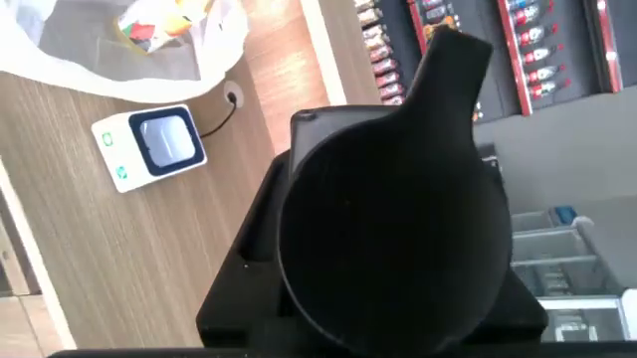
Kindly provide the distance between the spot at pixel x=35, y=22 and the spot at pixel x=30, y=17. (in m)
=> 0.006 m.
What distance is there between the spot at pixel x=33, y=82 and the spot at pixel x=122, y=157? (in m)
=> 0.114 m.
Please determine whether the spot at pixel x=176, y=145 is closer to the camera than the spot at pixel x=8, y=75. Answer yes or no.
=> No.
